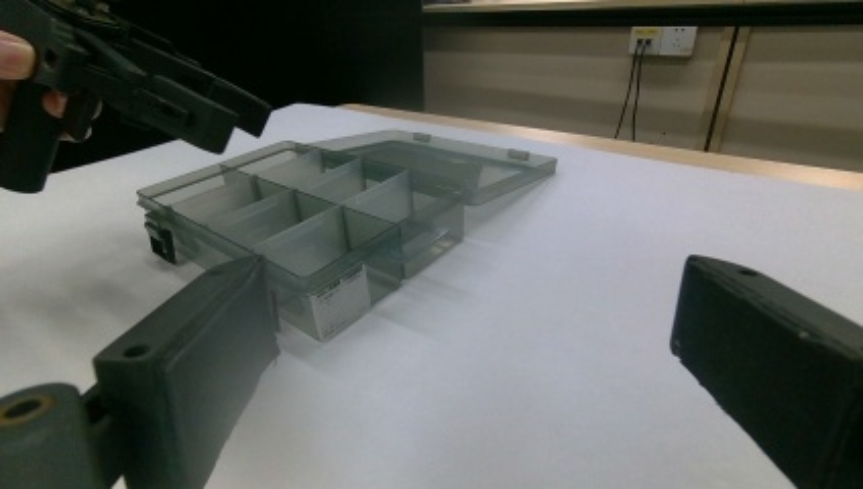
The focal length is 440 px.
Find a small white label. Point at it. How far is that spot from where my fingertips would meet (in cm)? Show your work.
Where the fingertips would meet: at (465, 269), depth ≈ 11.2 cm
Small white label: at (342, 300), depth ≈ 22.3 cm
Forward = object depth - fingertip depth = 22.3 - 11.2 = 11.1 cm
Right of the fingertips ≈ -5.3 cm
Down from the fingertips ≈ 2.2 cm
Total distance = √(forward² + right² + down²) = √(11.1² + (-5.3)² + 2.2²) = 12.5 cm
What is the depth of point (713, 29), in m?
1.20
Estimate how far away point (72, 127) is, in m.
0.23
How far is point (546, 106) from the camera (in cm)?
155.3
